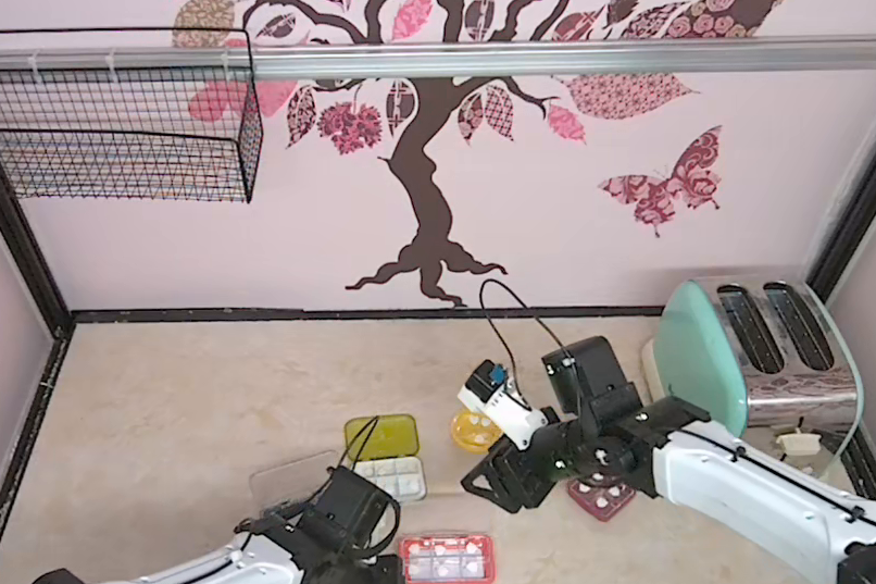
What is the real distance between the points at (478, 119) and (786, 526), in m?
0.697
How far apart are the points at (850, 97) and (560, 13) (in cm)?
42.0
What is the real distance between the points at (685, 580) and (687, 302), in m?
0.344
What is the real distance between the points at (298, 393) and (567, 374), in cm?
51.3
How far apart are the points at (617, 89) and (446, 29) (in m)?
0.240
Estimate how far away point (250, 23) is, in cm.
92.6
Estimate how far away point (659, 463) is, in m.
0.633
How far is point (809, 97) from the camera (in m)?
1.029
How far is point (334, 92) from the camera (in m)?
1.003
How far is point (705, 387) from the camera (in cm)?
93.1
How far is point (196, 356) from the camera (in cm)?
119.6
